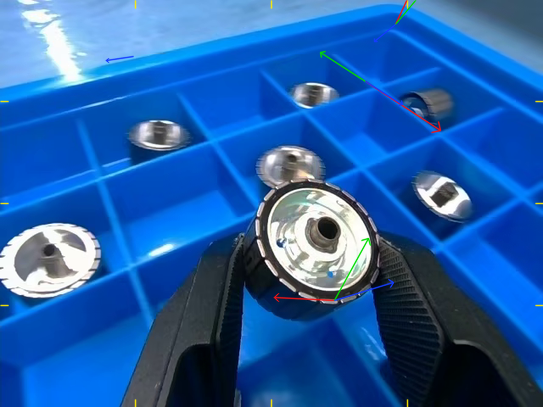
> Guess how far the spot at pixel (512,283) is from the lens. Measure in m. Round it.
0.16
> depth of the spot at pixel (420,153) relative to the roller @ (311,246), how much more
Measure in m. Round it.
0.09
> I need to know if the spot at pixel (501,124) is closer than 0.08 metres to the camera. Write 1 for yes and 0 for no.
0
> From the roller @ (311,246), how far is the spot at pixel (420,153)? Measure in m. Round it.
0.12
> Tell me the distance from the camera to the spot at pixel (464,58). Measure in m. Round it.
0.19
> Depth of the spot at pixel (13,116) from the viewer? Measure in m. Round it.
0.15
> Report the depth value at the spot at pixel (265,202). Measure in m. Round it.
0.09
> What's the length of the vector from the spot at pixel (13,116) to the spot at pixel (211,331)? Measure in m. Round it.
0.15
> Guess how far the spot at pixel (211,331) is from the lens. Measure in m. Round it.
0.06
